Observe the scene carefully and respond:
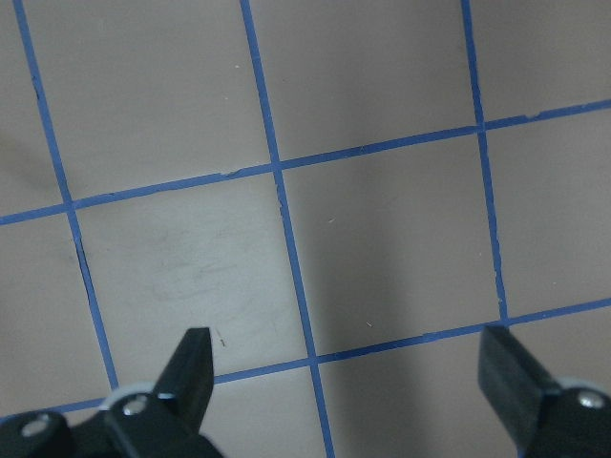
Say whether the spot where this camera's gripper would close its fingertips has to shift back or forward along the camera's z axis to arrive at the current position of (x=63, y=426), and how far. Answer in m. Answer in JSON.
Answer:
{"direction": "back", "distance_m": 0.063}

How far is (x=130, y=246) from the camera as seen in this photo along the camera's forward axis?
1.678ft

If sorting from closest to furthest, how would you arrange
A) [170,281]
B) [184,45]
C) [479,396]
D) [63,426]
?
[63,426]
[184,45]
[170,281]
[479,396]

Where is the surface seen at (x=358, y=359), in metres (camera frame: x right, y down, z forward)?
(0.055, 0.160, 0.543)

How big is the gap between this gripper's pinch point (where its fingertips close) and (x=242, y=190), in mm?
370

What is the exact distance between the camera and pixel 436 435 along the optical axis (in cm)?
56.2

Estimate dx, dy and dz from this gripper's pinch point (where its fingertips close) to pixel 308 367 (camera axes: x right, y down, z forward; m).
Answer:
(-0.017, 0.132, 0.383)

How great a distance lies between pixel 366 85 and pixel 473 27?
5.32 inches

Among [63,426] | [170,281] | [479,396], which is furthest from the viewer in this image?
[479,396]

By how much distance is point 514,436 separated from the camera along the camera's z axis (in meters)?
0.12

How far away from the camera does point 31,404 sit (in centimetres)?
53.1

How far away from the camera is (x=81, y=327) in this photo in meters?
0.52

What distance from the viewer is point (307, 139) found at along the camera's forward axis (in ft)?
1.66

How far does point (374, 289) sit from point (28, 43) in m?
0.47

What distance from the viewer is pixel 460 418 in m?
0.56

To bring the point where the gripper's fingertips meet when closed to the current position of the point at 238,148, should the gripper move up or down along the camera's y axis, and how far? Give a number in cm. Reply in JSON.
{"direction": "up", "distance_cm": 12.8}

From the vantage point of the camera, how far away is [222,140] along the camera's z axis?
1.642 ft

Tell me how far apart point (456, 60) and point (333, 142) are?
0.17m

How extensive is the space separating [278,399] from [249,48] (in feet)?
1.35

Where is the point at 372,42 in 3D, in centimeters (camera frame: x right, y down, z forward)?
(6.6, -20.5, 49.4)

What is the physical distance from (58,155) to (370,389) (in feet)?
1.49

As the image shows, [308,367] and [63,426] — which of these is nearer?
[63,426]

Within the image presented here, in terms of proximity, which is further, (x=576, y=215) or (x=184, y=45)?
(x=576, y=215)

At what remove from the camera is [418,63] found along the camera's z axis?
49.9 centimetres

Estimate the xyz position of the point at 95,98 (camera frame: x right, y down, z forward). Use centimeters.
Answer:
(-23.8, -14.1, 48.8)

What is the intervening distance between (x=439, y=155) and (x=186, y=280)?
0.33 m

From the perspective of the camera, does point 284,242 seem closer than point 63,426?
No
